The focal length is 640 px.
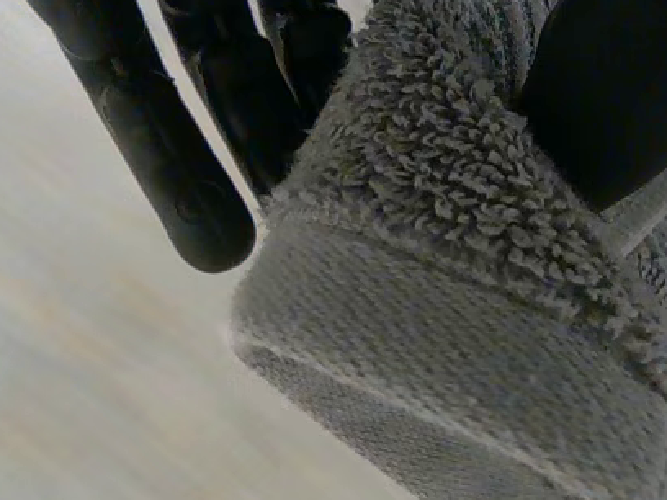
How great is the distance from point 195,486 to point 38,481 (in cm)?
12.1

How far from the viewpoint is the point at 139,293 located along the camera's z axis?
54.4 cm

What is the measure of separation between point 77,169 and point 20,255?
84 millimetres

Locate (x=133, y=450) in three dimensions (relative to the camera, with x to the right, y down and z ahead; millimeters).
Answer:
(-161, 162, 530)

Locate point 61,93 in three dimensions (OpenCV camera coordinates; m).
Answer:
(-0.227, -0.131, 0.557)

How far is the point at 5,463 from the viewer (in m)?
0.520

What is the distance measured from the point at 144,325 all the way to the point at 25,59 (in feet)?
0.803

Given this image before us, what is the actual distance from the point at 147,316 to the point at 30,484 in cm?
15.7

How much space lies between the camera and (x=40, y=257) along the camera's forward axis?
1.772 feet

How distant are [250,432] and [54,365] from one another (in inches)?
6.53

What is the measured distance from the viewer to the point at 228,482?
0.534 m

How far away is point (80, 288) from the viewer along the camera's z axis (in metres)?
0.540

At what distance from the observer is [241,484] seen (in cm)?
53.5

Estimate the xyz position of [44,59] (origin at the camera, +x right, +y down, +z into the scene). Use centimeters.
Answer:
(-24.1, -16.0, 56.0)

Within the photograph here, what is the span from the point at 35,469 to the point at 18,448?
0.021 meters

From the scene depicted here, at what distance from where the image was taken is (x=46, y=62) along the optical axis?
0.559 meters

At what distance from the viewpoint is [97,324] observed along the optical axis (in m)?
0.538

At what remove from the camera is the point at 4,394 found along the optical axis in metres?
0.526
